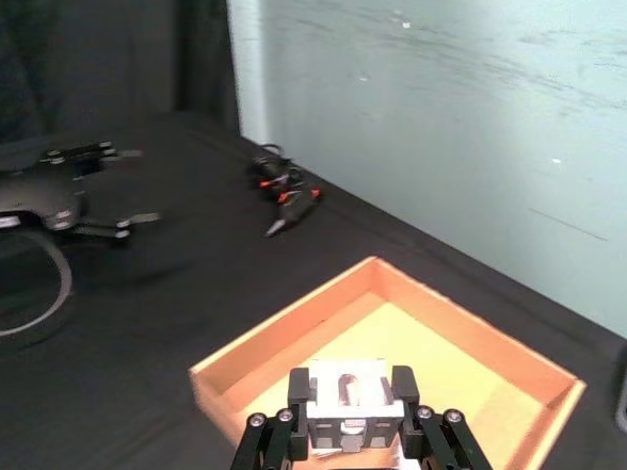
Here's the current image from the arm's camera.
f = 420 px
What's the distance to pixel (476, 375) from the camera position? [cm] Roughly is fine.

The distance from the camera to pixel (476, 375) is 35 cm.

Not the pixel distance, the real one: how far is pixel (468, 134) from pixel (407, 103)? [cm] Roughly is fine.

distance from pixel (468, 134) to pixel (407, 103) is roughly 14 cm

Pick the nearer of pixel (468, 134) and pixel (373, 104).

Looking at pixel (468, 134) and pixel (373, 104), what sits nearer the lens is pixel (468, 134).

